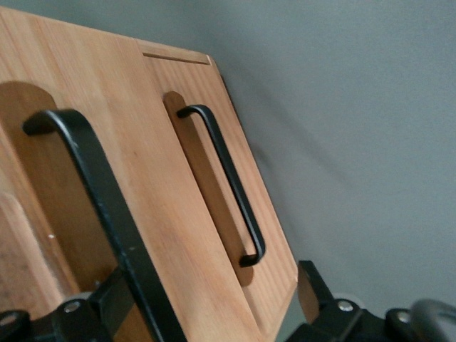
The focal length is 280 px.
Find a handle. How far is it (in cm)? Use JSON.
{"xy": [72, 126], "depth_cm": 11.2}
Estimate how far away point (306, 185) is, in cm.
36.6
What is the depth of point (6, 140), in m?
0.124
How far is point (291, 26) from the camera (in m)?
0.322
